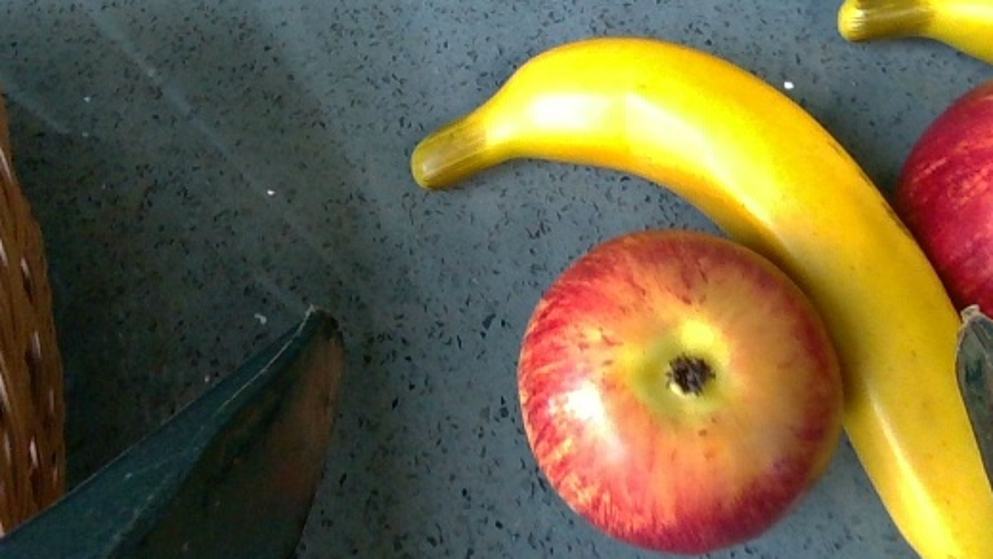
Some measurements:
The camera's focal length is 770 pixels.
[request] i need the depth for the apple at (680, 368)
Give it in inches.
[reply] approximately 5.9 in
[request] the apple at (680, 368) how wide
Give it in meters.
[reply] approximately 0.066 m
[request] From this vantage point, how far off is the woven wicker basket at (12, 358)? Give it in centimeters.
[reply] approximately 14.6 cm
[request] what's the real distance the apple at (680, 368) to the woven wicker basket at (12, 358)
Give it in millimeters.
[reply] approximately 130 mm
